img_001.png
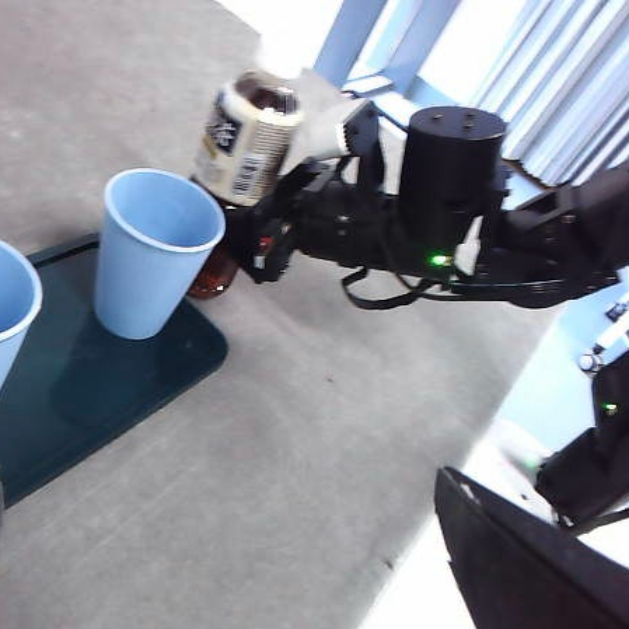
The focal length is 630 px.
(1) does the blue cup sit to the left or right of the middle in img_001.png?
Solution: left
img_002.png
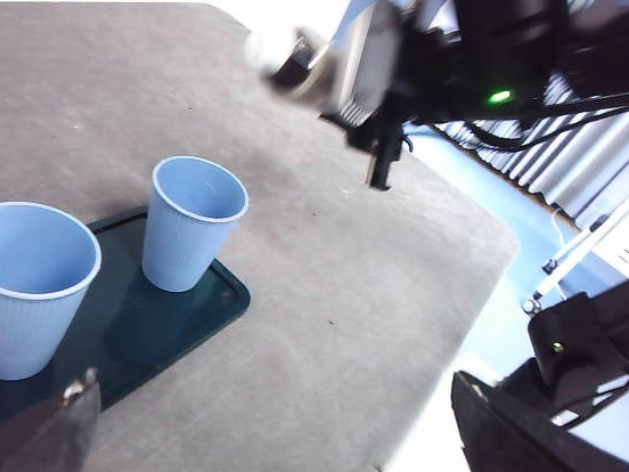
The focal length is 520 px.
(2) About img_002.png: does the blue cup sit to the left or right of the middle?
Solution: left
